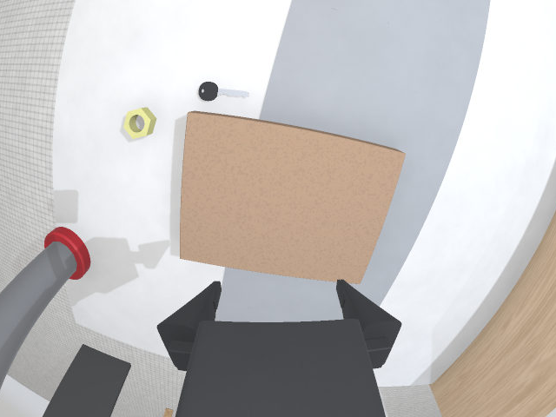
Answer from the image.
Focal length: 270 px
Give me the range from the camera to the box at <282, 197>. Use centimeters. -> 29.2 cm.
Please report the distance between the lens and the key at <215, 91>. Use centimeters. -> 26.9 cm.
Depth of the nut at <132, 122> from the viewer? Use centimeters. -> 27.3 cm.
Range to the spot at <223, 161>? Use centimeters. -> 27.5 cm.
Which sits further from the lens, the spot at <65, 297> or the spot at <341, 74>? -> The spot at <65, 297>.
